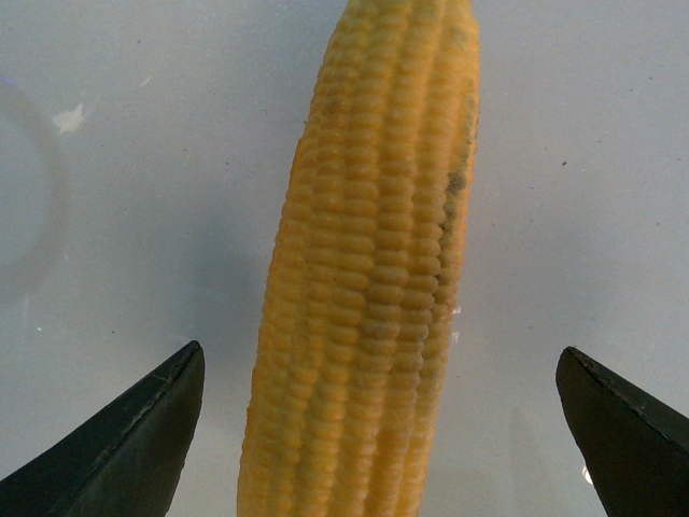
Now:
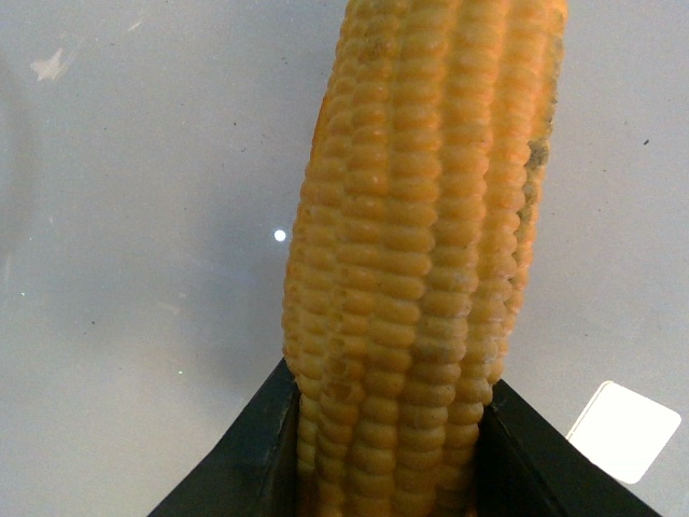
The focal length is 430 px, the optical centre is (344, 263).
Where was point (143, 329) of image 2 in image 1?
[153, 339]
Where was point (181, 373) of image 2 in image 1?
hidden
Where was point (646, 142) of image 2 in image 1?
[564, 163]
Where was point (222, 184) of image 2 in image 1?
[218, 213]
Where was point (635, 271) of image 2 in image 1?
[567, 271]
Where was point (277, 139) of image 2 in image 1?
[263, 174]
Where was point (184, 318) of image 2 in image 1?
[188, 328]
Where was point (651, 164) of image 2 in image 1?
[570, 181]
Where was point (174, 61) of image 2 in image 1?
[177, 115]
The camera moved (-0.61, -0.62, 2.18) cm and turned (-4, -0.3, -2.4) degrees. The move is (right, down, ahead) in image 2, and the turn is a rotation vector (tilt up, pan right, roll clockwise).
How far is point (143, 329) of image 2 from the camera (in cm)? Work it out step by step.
Match in image 1: (153, 339)
Lens distortion: small
Without the rotation = (153, 339) rotated by (4, 0.3, 2.4) degrees = (155, 300)
Shift in y = 300 - 329 = -29 px
Pixels from centre = 300 - 263 = 37 px
Depth = (focal length × move down - pixels from centre × move ahead) / shift = (430 × (-0.62) - 37 × 2.18) / (-29) = (-266.6 - 80.66) / (-29) = -347.26 / (-29) = 12.0 cm
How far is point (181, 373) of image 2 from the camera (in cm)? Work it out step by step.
Match in image 1: hidden, so can't triangulate
Depth ≈ 12.7 cm
